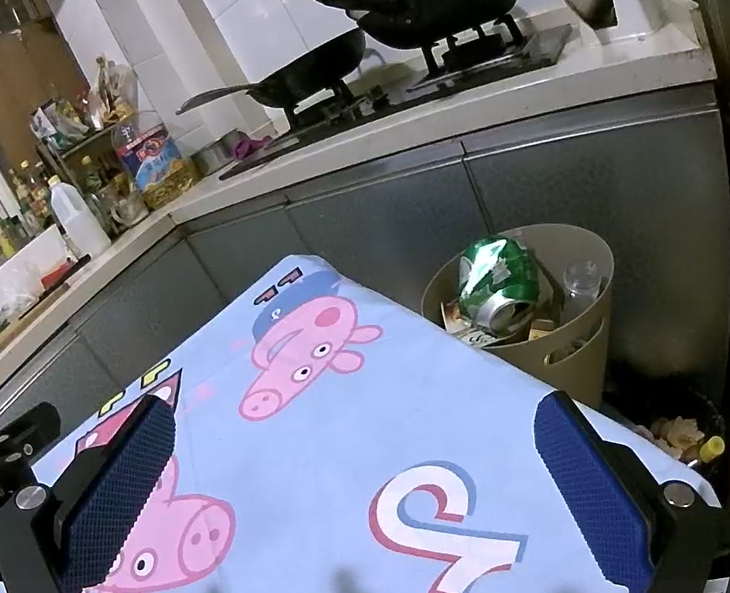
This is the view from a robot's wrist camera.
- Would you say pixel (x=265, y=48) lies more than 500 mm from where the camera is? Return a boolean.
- True
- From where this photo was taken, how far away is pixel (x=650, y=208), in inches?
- 20.0 in
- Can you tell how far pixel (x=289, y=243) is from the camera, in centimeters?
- 90.9 cm
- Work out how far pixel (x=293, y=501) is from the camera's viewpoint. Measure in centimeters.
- 32.2 cm
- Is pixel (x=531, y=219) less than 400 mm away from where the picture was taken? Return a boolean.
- False
